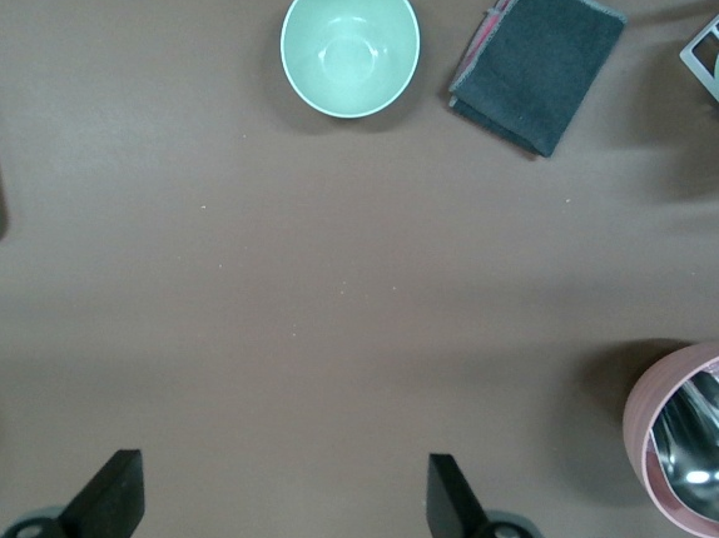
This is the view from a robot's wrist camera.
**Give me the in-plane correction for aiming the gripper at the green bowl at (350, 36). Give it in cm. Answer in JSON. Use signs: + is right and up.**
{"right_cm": 4.1, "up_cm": 26.1}

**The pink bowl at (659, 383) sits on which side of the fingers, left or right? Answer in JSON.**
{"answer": "right"}

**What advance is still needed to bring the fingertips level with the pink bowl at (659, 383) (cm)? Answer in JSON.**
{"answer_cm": 28.0}

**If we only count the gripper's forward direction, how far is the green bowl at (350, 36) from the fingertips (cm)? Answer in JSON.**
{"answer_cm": 32.1}

